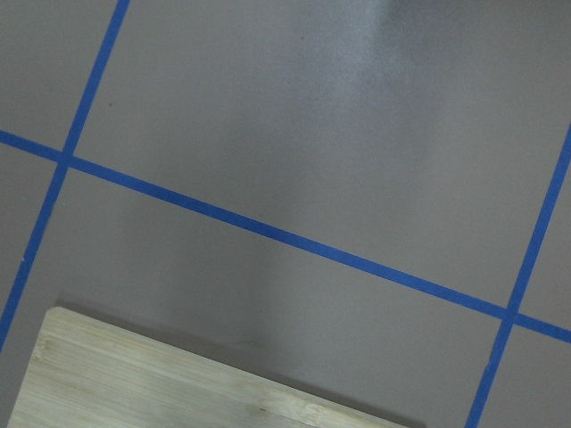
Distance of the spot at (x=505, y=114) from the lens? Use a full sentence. In this image, the depth of the spot at (x=505, y=114) is roughly 35.0 centimeters.
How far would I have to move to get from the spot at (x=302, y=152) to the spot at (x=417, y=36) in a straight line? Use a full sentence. The actual distance between the spot at (x=302, y=152) and the spot at (x=417, y=36) is close to 13.9 centimeters.
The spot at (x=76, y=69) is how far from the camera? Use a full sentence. The spot at (x=76, y=69) sits 35.3 centimeters from the camera.
